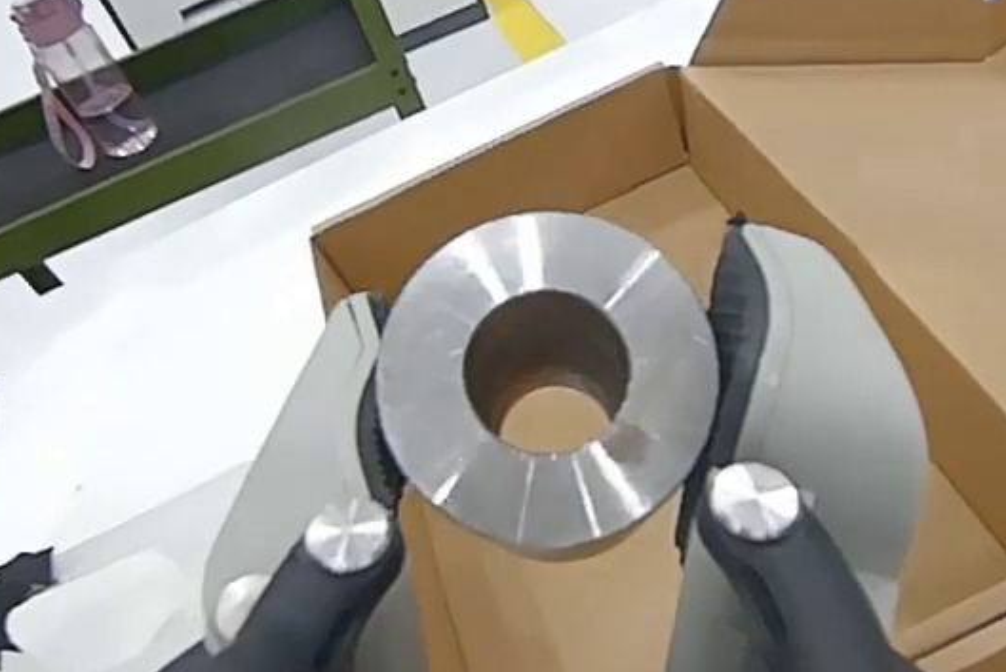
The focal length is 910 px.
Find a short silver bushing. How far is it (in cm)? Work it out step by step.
Location: (542, 273)
Edges: (427, 499), (667, 260)
Span in the image = sqrt((667 - 427)^2 + (499 - 260)^2) = 339 px
Actual span ≈ 4.0 cm
Distance = focal length * actual span / span in the image = 910 * 4.0 / 339 = 10.7 cm
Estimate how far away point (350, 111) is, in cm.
104.1
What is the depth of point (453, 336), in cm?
10.8
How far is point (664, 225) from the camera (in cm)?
48.8
